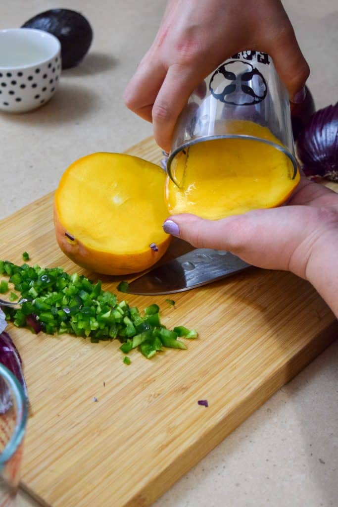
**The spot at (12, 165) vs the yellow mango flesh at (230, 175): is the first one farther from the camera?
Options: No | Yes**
Yes

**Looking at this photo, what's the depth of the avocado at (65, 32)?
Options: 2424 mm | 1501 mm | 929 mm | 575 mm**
929 mm

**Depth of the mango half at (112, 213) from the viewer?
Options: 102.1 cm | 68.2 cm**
68.2 cm

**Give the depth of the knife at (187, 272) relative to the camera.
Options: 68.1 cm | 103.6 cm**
68.1 cm

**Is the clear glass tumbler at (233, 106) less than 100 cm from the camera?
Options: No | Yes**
Yes

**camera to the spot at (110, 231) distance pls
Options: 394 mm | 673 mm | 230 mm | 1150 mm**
673 mm

